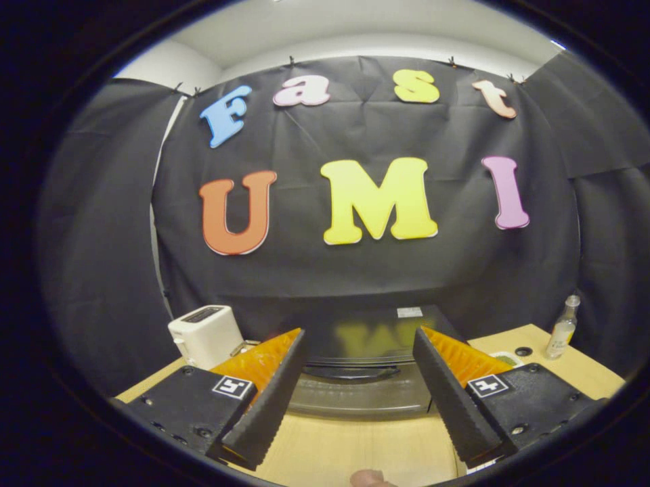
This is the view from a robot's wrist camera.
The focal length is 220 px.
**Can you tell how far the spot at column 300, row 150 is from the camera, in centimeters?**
~70.4 centimeters

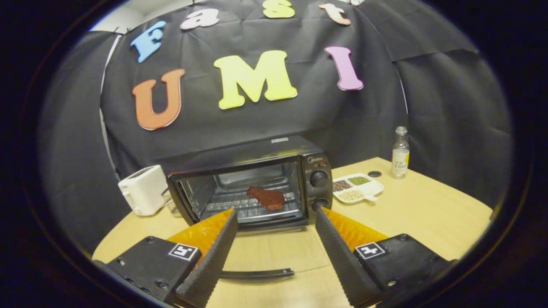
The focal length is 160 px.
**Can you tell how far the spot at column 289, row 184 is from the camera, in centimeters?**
~45.1 centimeters

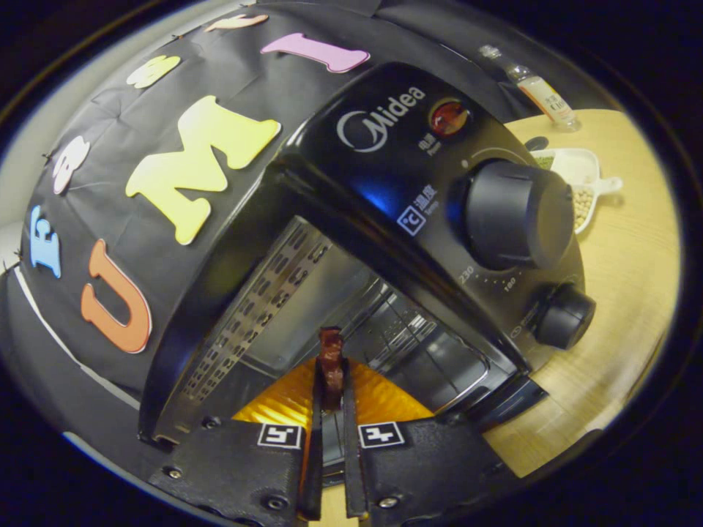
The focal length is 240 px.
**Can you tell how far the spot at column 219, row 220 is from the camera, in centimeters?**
~42.2 centimeters

